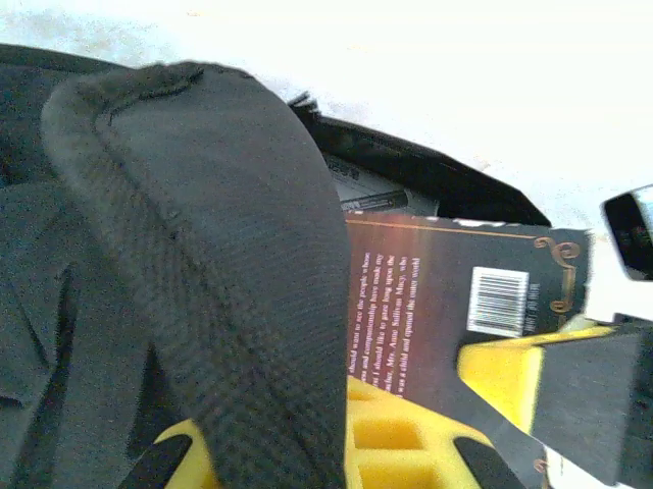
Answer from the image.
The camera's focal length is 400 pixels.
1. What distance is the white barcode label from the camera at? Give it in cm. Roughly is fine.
19
